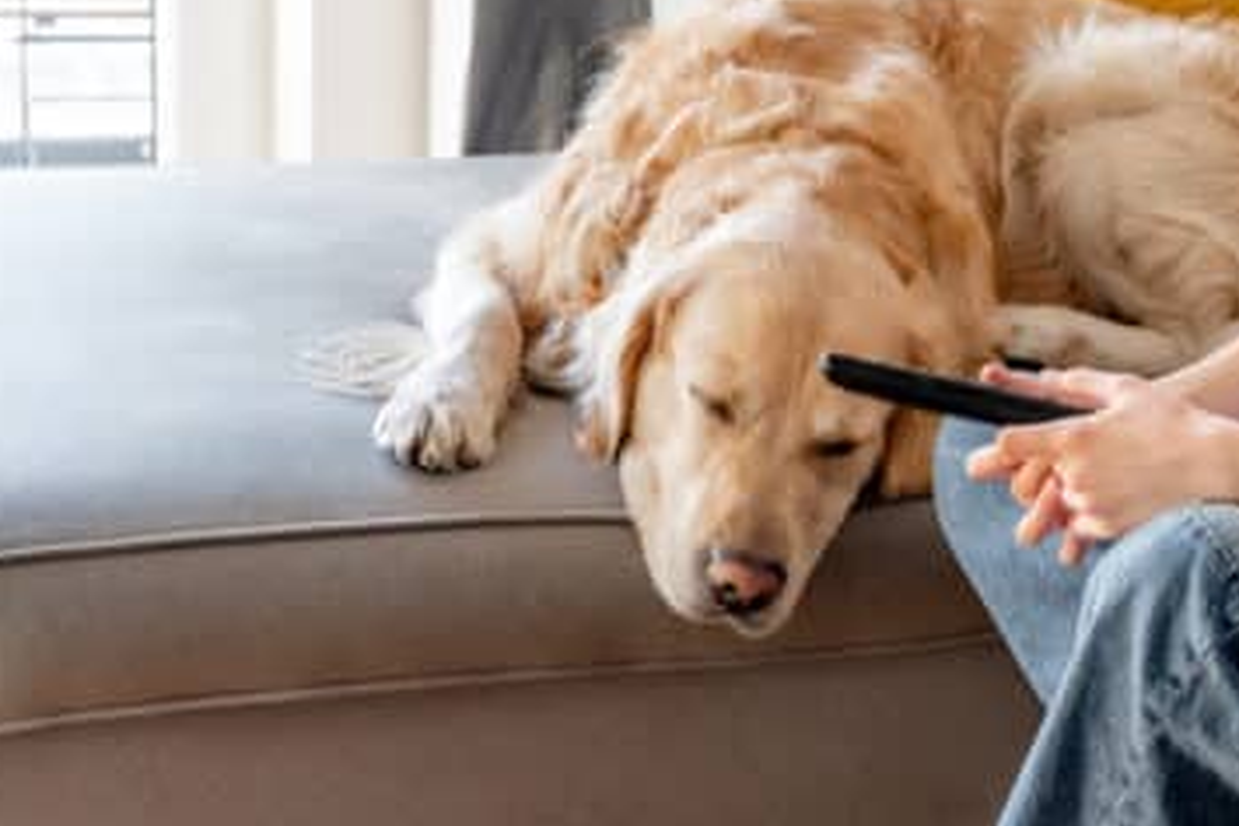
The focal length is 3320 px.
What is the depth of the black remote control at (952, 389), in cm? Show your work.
Edge pixels: (822, 368), (1078, 415)
Real span across the view ≈ 15.0 cm
Apparent span = sqrt((1078 - 822)^2 + (415 - 368)^2) = 260 px
Depth = focal length * real span / apparent span = 3320 * 15.0 / 260 = 191.5 cm
